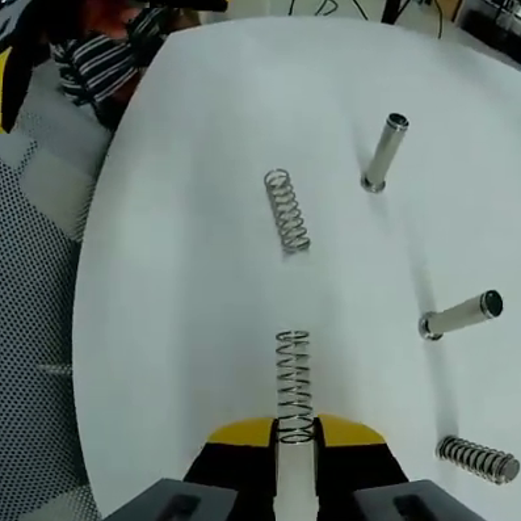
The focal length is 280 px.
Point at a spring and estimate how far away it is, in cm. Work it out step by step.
Location: (291, 368)
Endpoints: (277, 387), (310, 386)
Span in pixels = √((310 - 277)² + (387 - 386)²) = 33 px
Real span ≈ 1.7 cm
Depth = focal length · real span / span in pixels = 280 · 1.7 / 33 = 14.4 cm
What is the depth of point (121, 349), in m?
0.142
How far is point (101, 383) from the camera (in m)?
0.137
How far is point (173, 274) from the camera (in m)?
0.154
